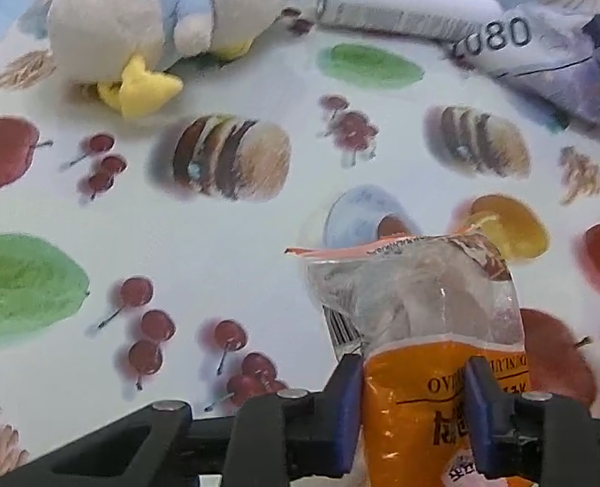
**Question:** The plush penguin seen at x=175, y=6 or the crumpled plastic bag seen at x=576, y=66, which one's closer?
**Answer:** The plush penguin

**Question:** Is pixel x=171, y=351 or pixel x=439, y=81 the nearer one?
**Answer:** Pixel x=171, y=351

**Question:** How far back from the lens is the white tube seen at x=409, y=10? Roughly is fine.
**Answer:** 55 cm

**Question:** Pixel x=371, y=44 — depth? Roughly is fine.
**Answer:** 56 cm

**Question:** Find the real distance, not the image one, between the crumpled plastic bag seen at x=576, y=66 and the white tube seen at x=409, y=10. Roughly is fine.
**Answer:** 18 cm

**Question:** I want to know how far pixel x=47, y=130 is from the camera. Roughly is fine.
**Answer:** 39 cm

